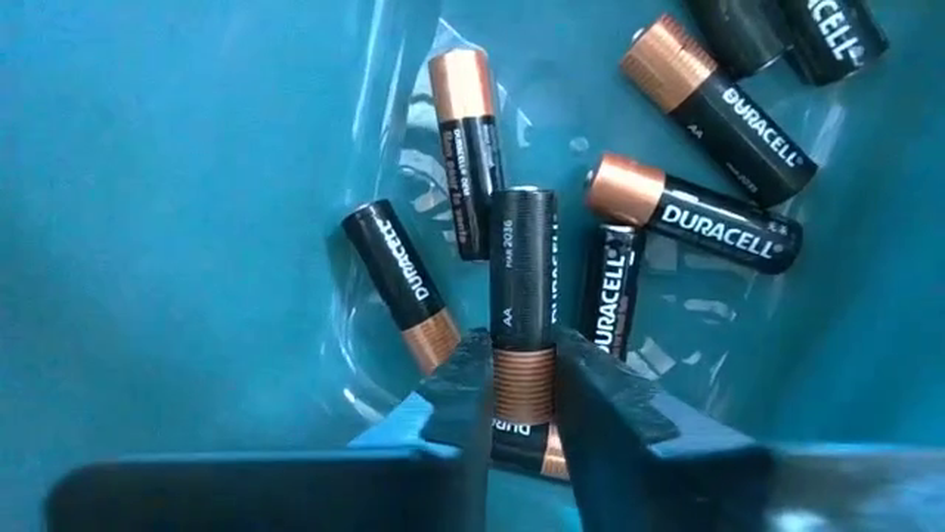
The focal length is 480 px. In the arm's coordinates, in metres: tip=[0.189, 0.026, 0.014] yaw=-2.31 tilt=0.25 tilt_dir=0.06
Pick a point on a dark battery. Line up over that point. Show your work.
Dark battery: at (842, 43)
Spot straight below the gripper: (527, 347)
Offset right in the image ≈ 0.062 m
Offset up in the image ≈ 0.066 m
Image right, in the arm's axes = (cos(yaw), sin(yaw)) = (cos(-2.31), sin(-2.31)) = (-0.674, -0.739)
Image up, in the arm's axes = (-sin(yaw), cos(yaw)) = (0.739, -0.674)
Move = offset right × image right + offset up × image up = 0.062 × (-0.674, -0.739) + 0.066 × (0.739, -0.674) = (0.007, -0.090) m
New position = tip + move = (0.189, 0.026) + (0.007, -0.090) = (0.196, -0.064) m
Distance to move = √(0.007² + (-0.090)²) = 0.090 m
Lined up already (within 0.02 m)? 0.090 ≥ 0.02, so no
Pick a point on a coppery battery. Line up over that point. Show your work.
Coppery battery: at (375, 231)
Spot straight below the gripper: (527, 347)
Offset right in the image ≈ -0.039 m
Offset up in the image ≈ 0.025 m
Image right, in the arm's axes = (cos(yaw), sin(yaw)) = (cos(-2.31), sin(-2.31)) = (-0.674, -0.739)
Image up, in the arm's axes = (-sin(yaw), cos(yaw)) = (0.739, -0.674)
Move = offset right × image right + offset up × image up = -0.039 × (-0.674, -0.739) + 0.025 × (0.739, -0.674) = (0.045, 0.012) m
New position = tip + move = (0.189, 0.026) + (0.045, 0.012) = (0.234, 0.038) m
Distance to move = √(0.045² + 0.012²) = 0.047 m
Lined up already (within 0.02 m)? 0.047 ≥ 0.02, so no
